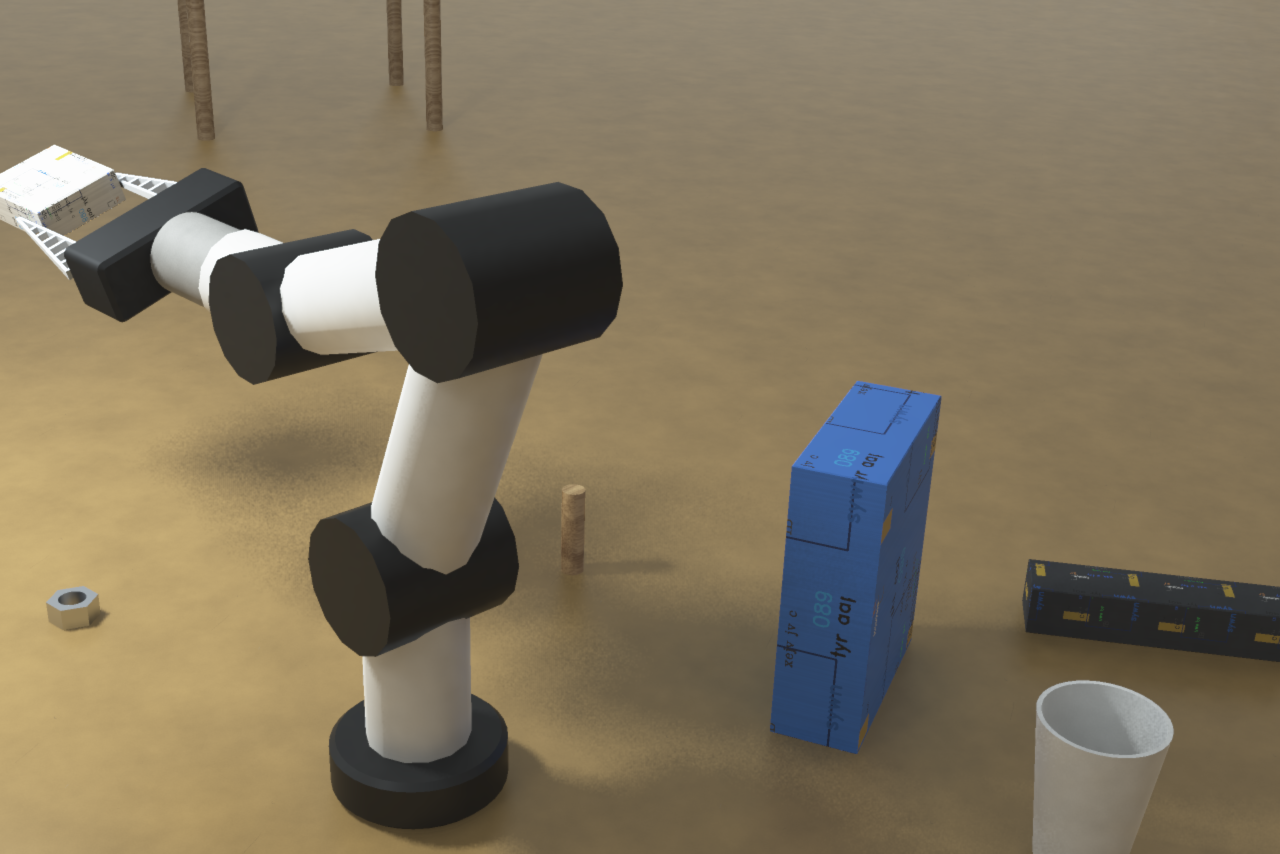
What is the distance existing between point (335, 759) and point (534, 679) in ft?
0.611

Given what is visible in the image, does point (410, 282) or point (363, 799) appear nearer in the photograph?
point (410, 282)

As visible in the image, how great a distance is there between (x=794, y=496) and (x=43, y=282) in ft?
3.966

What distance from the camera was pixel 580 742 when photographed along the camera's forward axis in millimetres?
1023

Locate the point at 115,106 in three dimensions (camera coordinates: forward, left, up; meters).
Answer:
(2.692, 0.930, 0.568)

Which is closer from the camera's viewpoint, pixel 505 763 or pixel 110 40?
pixel 505 763

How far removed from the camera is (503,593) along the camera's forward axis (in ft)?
3.034

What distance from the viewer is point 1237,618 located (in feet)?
3.728

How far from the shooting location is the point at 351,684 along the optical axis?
42.39 inches

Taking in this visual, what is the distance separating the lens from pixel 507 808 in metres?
0.958

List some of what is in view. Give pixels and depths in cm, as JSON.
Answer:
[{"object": "cup", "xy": [1092, 782], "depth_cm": 86.9}, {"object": "box", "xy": [58, 191], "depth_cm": 115.1}]

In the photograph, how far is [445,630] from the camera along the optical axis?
0.910m

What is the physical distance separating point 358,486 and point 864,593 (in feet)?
1.829

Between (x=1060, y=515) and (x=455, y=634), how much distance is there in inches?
25.85

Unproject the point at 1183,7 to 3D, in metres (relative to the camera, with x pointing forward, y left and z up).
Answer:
(4.246, -1.519, 1.173)

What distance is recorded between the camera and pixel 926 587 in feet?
4.037

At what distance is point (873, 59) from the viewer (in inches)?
132.22

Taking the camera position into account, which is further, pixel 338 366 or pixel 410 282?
pixel 338 366
